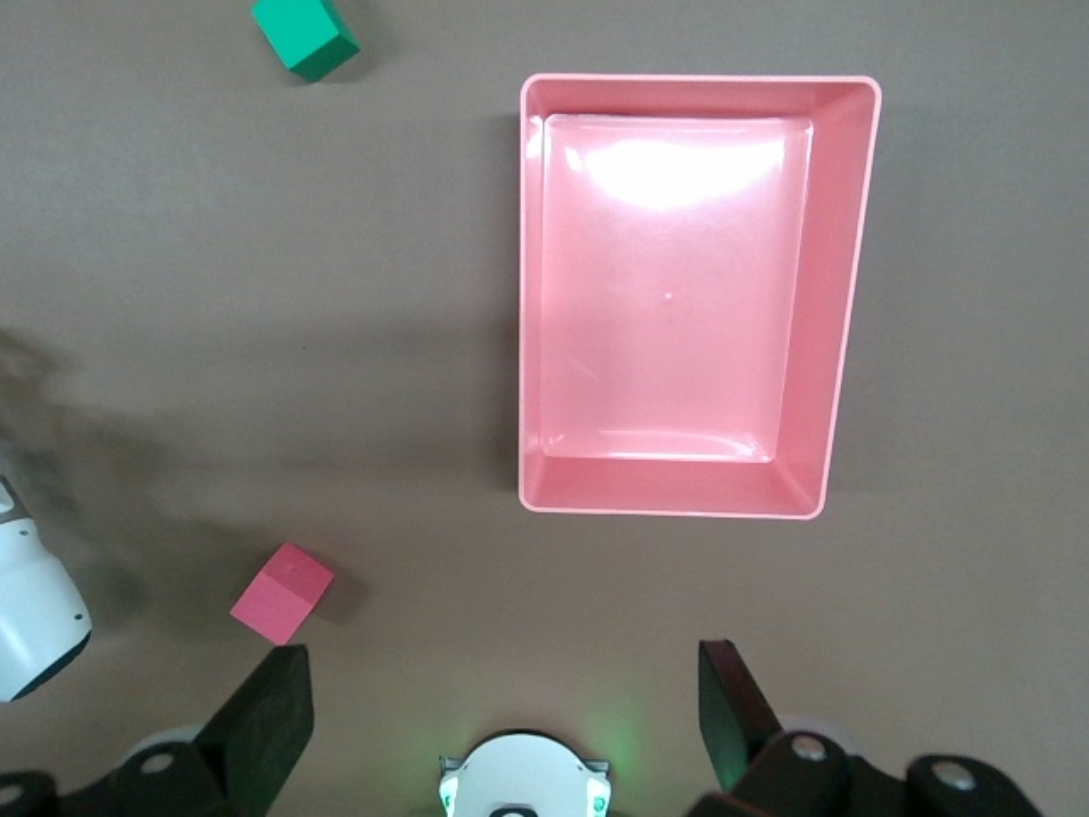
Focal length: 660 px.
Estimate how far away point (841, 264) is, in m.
0.48
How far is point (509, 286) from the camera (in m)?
0.58
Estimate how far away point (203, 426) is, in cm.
63.0
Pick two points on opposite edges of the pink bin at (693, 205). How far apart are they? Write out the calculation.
True size ≈ 32.5 cm
Edges: (697, 514), (700, 76)
Apparent size = √((700 - 697)² + (514 - 76)²) = 438 px
